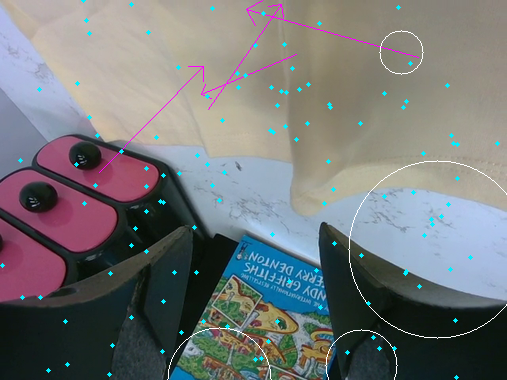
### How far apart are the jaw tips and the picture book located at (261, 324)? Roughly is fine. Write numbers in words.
nineteen centimetres

